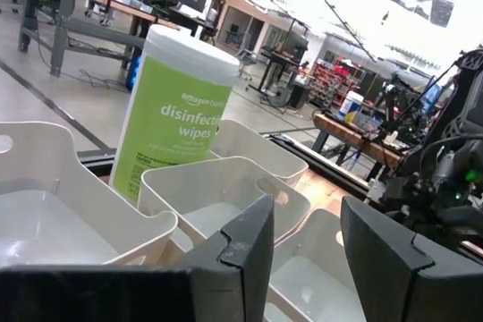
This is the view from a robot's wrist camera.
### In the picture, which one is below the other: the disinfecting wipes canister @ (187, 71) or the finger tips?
the finger tips

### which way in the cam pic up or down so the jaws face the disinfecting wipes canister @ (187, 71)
up

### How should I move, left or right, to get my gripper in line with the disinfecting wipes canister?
left

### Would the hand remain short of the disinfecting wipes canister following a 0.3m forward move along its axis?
no

